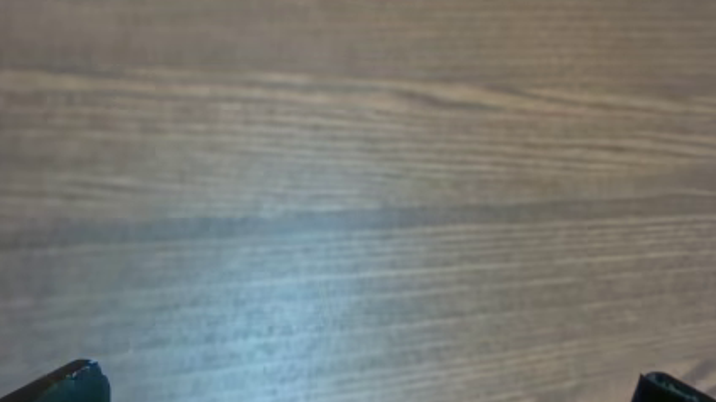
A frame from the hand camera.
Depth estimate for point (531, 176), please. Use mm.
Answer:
288
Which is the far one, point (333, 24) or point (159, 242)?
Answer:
point (333, 24)
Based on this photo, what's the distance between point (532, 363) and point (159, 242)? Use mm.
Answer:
166
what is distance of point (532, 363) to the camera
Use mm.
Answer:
241
